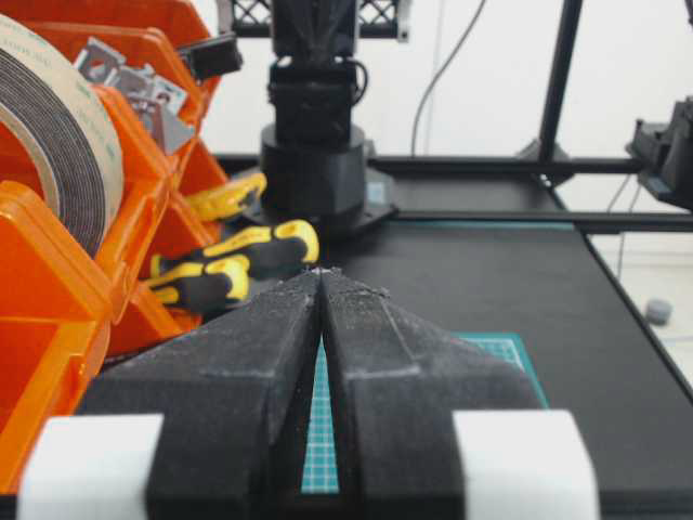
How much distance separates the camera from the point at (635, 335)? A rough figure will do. 0.63 m
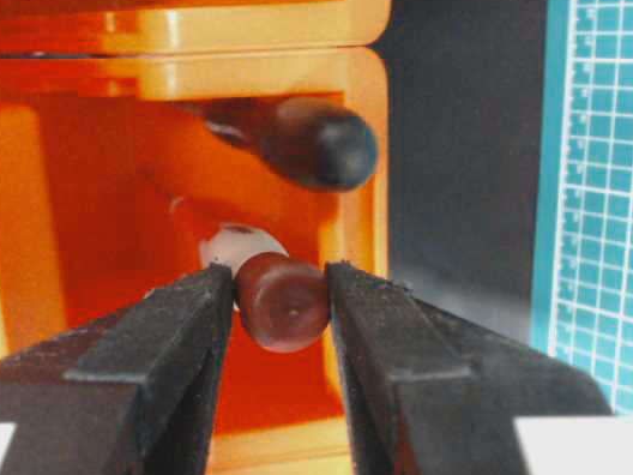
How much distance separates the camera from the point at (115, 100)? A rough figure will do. 0.31 m
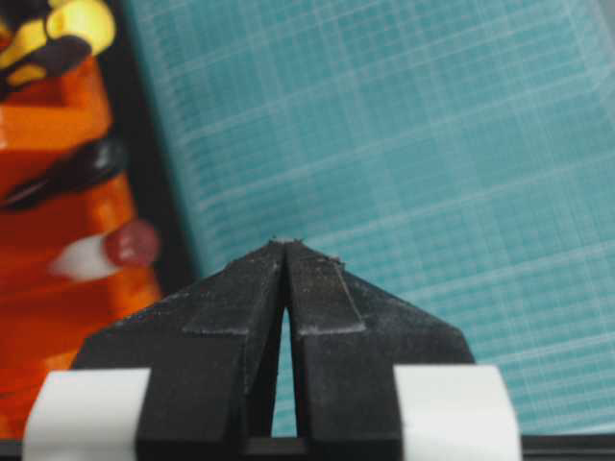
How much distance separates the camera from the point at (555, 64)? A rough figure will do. 0.37 m
